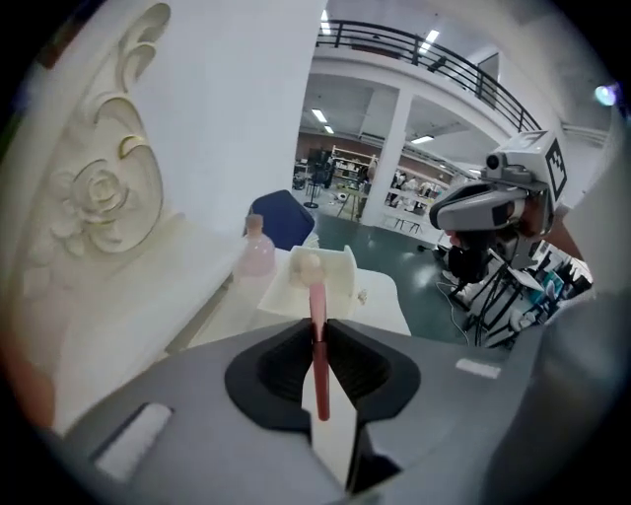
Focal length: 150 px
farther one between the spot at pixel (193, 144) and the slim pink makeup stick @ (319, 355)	The spot at pixel (193, 144).
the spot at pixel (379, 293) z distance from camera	11in.
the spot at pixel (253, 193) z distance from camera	18in.
